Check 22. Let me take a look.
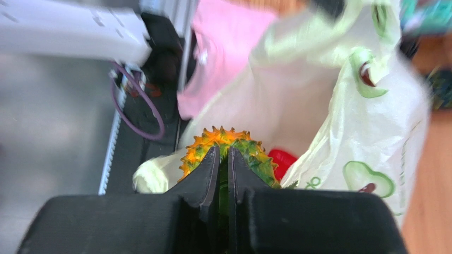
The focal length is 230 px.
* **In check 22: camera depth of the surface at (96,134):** 0.453 m
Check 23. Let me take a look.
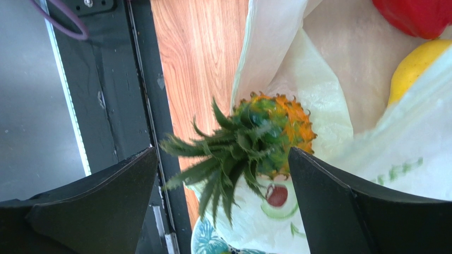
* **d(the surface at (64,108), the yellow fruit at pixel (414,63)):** 0.489 m
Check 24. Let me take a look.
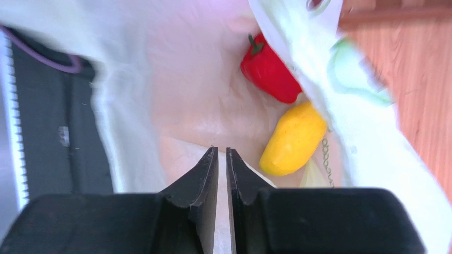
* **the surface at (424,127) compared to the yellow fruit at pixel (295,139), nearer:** the yellow fruit at pixel (295,139)
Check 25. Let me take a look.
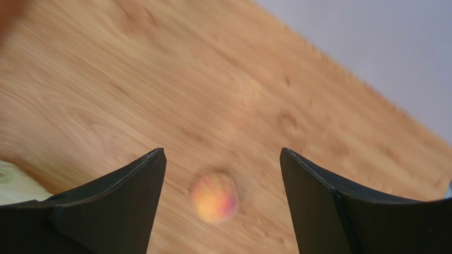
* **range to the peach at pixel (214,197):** 0.385 m
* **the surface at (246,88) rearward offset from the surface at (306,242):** 0.311 m
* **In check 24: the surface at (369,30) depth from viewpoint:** 0.347 m
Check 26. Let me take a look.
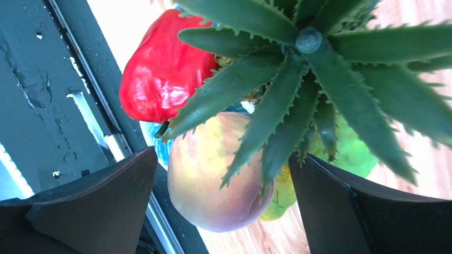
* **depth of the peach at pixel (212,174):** 0.114 m
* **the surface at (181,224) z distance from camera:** 0.282 m
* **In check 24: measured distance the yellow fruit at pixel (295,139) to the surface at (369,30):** 0.218 m
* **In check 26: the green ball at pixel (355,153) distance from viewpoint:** 0.164 m
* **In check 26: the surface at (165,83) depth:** 0.151 m
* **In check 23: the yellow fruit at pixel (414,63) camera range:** 0.255 m
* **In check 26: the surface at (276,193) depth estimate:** 0.184 m
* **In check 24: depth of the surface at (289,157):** 0.298 m
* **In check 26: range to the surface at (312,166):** 0.106 m
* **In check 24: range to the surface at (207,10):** 0.292 m
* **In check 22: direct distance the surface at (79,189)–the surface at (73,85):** 0.218 m
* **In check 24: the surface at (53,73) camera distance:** 0.288 m
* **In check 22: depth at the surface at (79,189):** 0.425 m
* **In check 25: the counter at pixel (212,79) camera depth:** 0.403 m
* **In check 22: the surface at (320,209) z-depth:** 0.034 m
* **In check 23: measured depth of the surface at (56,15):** 0.334 m
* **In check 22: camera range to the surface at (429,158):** 0.453 m
